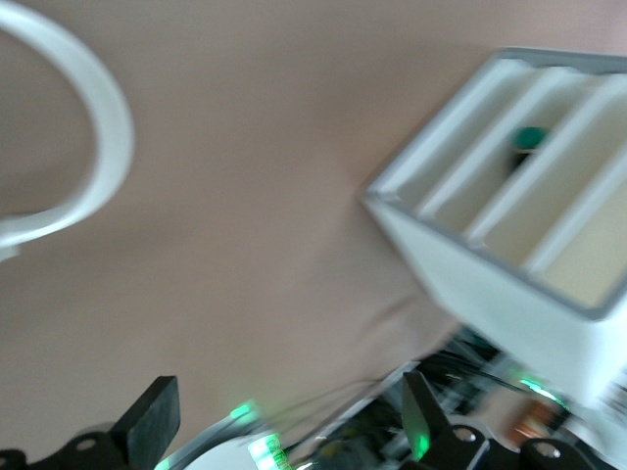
<question>the depth at the green button seen at (530, 139)?</question>
<answer>45.7 centimetres.</answer>
<question>The spot at pixel (183, 312): less than 70 centimetres from camera? Write 1 for yes and 0 for no.</question>
<answer>1</answer>
<question>What distance is there between the spot at pixel (183, 312) and the green button seen at (530, 139)?</question>
<answer>45.7 centimetres.</answer>
<question>Distance from the spot at pixel (56, 106) to the spot at pixel (205, 438)?</question>
<answer>47.2 centimetres.</answer>
